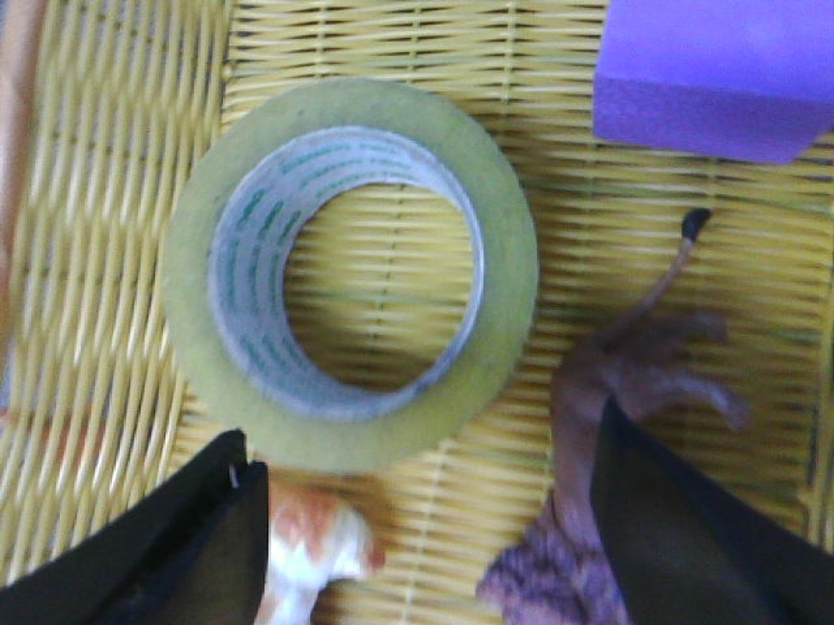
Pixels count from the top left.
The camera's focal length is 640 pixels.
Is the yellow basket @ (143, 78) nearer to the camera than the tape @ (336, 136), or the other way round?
The tape.
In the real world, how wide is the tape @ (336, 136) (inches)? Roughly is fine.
Roughly 4 inches.
